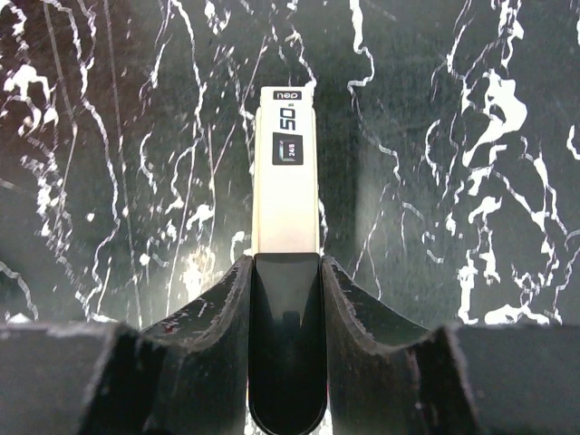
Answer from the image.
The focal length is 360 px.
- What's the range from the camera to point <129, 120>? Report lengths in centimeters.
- Roughly 23.9 cm
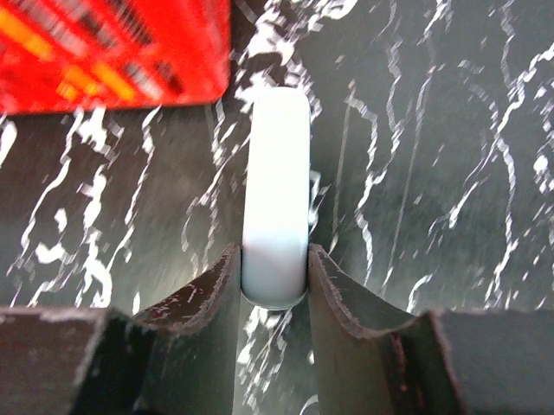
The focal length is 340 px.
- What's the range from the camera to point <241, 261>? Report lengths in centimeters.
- Roughly 14.1 cm
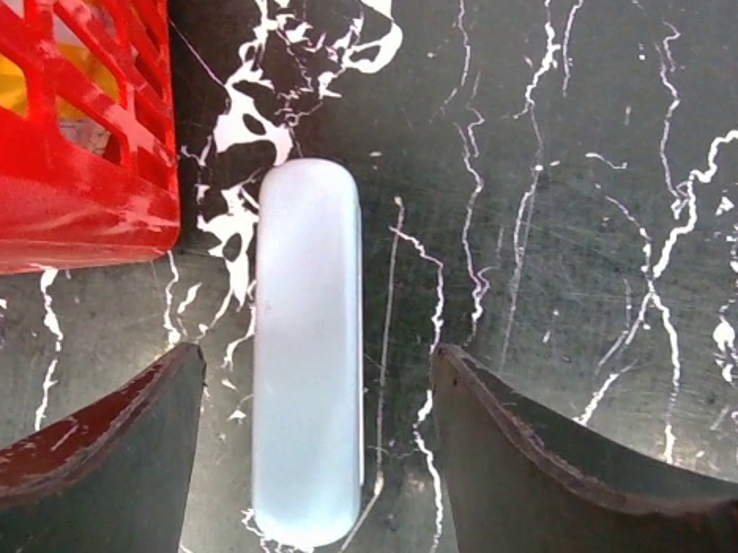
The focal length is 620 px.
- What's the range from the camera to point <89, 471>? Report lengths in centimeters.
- Roughly 7.2 cm
